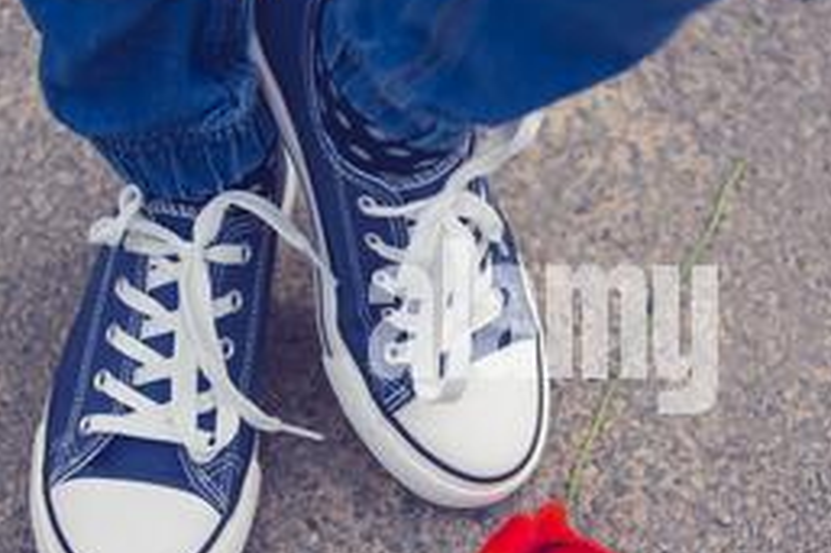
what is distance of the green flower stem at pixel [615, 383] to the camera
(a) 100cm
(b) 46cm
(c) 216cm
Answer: a
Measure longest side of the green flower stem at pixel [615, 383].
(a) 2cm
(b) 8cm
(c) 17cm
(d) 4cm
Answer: c
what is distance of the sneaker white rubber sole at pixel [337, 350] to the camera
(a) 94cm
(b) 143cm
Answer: a
